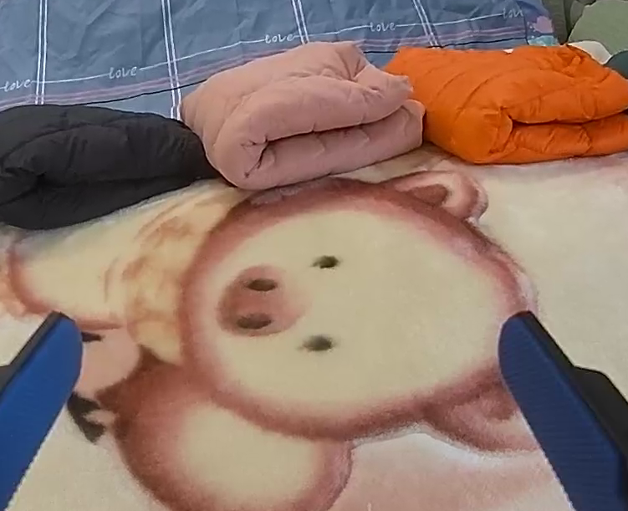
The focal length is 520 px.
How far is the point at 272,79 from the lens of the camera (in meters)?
0.514

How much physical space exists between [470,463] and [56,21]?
1.203 metres

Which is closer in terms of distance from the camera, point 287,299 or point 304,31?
point 287,299

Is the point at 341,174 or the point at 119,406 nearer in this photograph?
the point at 119,406

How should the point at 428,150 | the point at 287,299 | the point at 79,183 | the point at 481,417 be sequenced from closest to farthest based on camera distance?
the point at 481,417, the point at 287,299, the point at 79,183, the point at 428,150

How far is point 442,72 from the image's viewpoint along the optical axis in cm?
57.9

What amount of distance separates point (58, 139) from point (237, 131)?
18.6 cm

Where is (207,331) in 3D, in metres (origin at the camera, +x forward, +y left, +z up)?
(0.362, 0.074, -0.055)

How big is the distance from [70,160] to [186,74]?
674 mm

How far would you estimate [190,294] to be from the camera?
0.396m

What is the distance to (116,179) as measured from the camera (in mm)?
498

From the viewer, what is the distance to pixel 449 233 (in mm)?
434

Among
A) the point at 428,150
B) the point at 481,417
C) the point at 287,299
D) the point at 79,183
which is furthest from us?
the point at 428,150

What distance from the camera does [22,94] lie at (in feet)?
3.206

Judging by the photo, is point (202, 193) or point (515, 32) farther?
point (515, 32)

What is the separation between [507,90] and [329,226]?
229 millimetres

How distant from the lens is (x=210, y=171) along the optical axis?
55.3 centimetres

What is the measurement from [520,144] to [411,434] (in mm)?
339

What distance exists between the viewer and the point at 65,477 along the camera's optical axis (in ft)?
0.853

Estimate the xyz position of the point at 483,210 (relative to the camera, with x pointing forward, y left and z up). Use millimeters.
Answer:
(451, -154, 37)

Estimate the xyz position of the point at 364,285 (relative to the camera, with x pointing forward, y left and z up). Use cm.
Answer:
(39.2, -3.8, -2.3)

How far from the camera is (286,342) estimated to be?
349mm

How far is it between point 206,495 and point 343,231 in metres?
0.262
